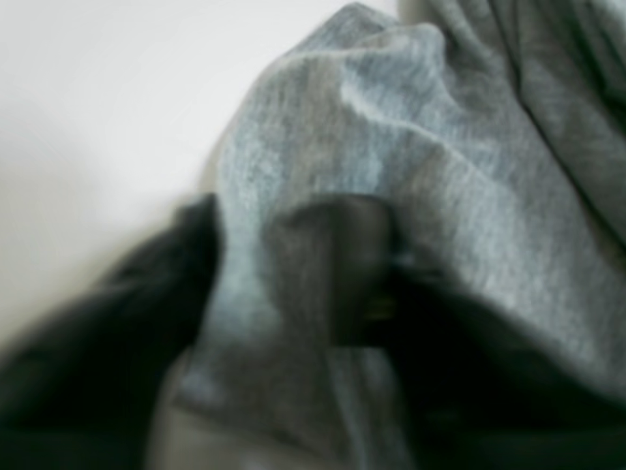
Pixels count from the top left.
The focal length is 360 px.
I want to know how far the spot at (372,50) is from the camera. 10 centimetres
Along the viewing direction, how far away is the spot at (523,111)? 10 centimetres
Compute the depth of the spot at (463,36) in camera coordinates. 11 centimetres
